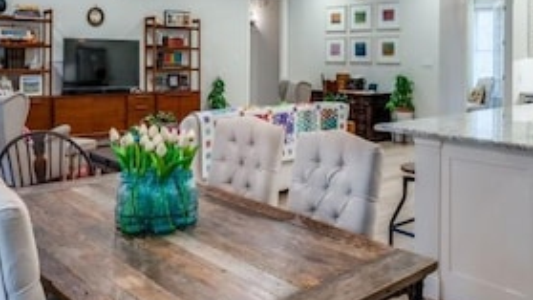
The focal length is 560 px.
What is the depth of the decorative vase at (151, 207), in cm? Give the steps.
Edge pixels: (115, 204), (198, 204)
Real size ≈ 28.4 cm
Size in pixels = 198 - 115 = 83 px
Distance = focal length × real size / size in pixels = 560 × 28.4 / 83 = 191.6 cm
